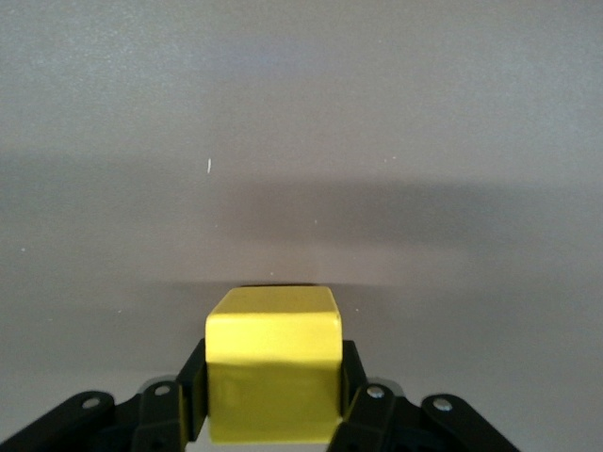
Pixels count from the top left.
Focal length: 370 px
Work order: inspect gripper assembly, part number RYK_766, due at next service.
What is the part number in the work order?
The part number in the work order is RYK_766.
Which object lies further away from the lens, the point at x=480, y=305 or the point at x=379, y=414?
Of the point at x=480, y=305 and the point at x=379, y=414, the one sitting further away is the point at x=480, y=305.
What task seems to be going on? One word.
Grasping
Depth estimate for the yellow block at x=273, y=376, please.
In camera coordinates, the yellow block at x=273, y=376 has a depth of 5.2 inches.
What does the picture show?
A black gripper has its two fingers on either side of a yellow block over a plain grey surface.
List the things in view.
A yellow block, two black gripper fingers and a plain grey surface are in view.
